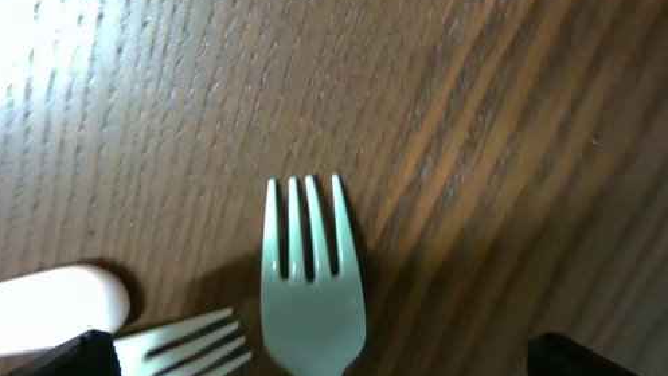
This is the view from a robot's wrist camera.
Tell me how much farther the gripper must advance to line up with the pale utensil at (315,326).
0.019 metres or so.
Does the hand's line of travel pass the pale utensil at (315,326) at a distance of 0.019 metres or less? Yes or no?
yes
